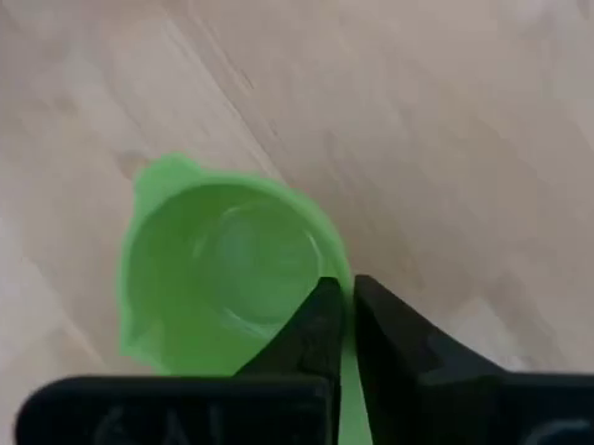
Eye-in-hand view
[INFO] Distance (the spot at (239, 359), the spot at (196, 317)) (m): 0.020
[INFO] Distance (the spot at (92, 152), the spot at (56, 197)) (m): 0.021
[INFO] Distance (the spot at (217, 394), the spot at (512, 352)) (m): 0.136
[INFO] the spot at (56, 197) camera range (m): 0.145
